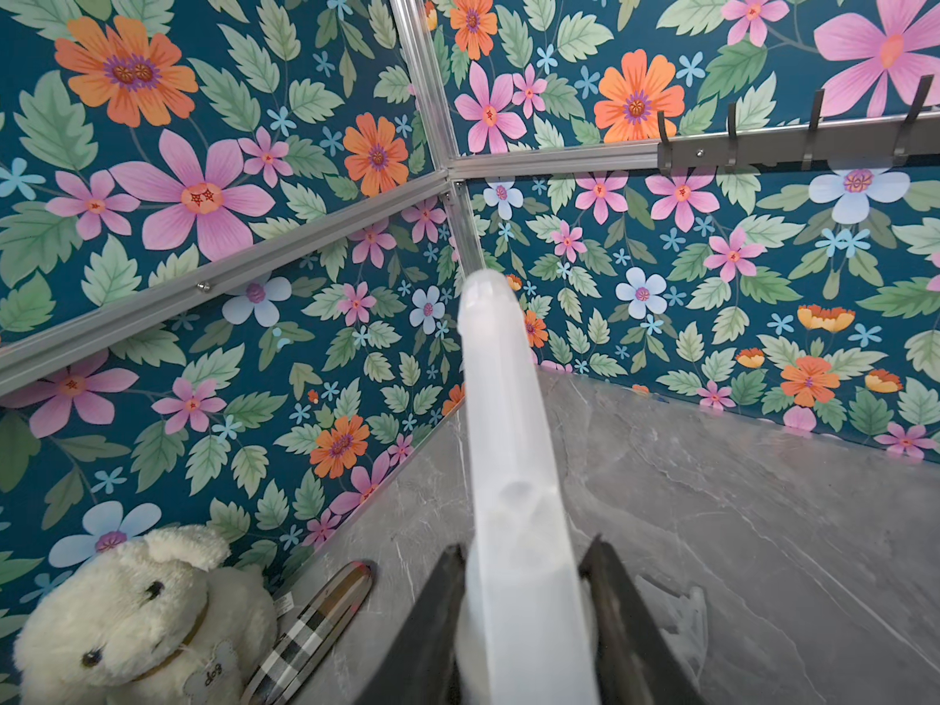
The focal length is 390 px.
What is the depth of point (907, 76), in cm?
36.0
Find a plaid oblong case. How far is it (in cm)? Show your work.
Location: (307, 640)
Opposite edges: (292, 625), (327, 651)
Size in the image = sqrt((327 - 292)**2 + (651 - 625)**2) = 44 px
True size ~ 4.9 cm
Depth = focal length * true size / size in the image = 390 * 4.9 / 44 = 43.4 cm
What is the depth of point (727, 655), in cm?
39.5
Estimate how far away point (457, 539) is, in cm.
54.1
